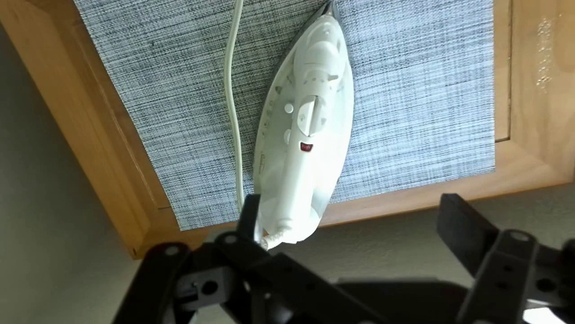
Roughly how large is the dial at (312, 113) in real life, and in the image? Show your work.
Actual span ≈ 3.5 cm
Endpoints: (310, 136), (315, 96)
Apparent span = √((315 − 310)² + (136 − 96)²) = 40 px
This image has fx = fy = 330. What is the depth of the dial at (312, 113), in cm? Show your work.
Depth = focal length × actual span ÷ apparent span = 330 × 3.5 ÷ 40 = 28.9 cm
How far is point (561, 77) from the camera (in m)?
0.385
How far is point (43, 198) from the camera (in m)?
0.684
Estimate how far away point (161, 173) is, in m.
0.464
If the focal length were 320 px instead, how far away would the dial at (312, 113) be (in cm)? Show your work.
Depth = focal length × actual span ÷ apparent span = 320 × 3.5 ÷ 40 = 28.0 cm
